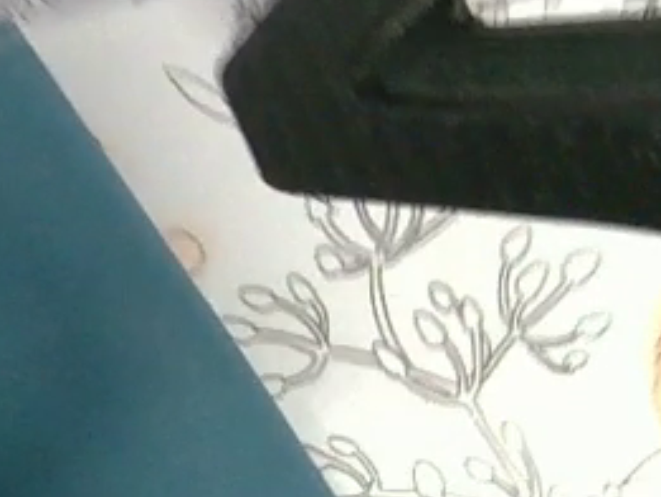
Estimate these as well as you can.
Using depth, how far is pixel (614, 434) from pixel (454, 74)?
73 mm or so.

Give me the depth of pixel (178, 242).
Depth: 158 mm.

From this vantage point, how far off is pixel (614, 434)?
I'd estimate 172 mm.

